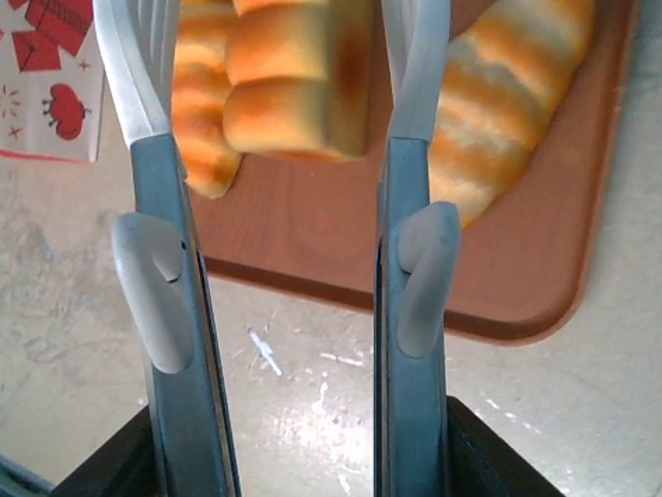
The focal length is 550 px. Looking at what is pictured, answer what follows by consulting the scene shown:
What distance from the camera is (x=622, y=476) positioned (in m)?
0.254

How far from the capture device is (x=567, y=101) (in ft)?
0.842

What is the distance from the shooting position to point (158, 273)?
0.074 metres

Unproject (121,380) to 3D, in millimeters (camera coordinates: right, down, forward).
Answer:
(-150, 94, 383)

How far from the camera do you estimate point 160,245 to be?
0.251 ft

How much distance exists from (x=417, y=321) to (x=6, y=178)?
0.458 meters

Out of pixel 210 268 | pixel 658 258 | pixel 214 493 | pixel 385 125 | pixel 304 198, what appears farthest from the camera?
pixel 210 268

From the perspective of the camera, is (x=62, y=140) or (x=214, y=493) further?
(x=62, y=140)

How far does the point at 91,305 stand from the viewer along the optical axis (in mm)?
394

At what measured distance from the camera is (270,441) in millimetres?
331

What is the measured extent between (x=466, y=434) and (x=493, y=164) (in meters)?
0.185

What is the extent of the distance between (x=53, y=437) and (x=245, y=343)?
0.201m

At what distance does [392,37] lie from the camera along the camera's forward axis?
0.115 metres

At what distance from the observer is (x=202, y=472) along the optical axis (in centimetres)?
7.6

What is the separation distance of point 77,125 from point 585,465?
369mm

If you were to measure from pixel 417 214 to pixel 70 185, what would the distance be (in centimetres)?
38.5

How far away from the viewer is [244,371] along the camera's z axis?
0.338 meters

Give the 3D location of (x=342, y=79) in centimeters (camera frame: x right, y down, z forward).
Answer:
(0.5, -8.0, 25.8)

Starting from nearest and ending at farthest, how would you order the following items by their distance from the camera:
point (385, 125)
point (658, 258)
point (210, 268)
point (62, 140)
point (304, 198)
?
1. point (658, 258)
2. point (385, 125)
3. point (304, 198)
4. point (210, 268)
5. point (62, 140)

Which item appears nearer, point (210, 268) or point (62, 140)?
point (210, 268)

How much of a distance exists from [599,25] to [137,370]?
339 millimetres

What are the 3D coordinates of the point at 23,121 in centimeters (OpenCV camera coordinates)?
(-19.9, -8.2, 33.8)

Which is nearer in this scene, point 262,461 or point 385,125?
point 385,125
